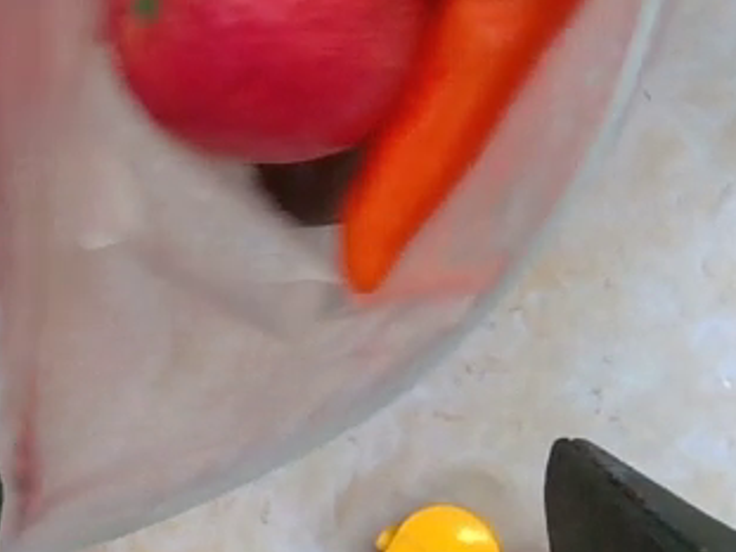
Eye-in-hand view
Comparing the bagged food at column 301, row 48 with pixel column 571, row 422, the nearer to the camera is the bagged food at column 301, row 48.
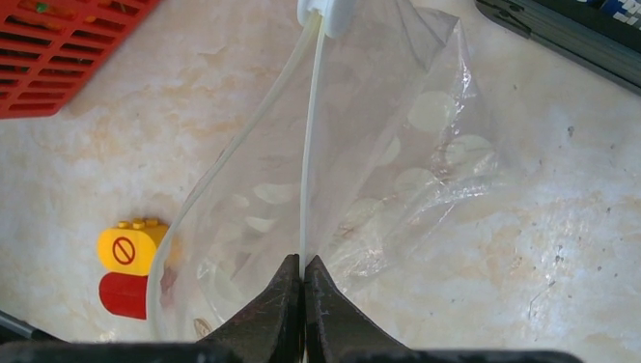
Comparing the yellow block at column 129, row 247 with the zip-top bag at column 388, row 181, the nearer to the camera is the zip-top bag.
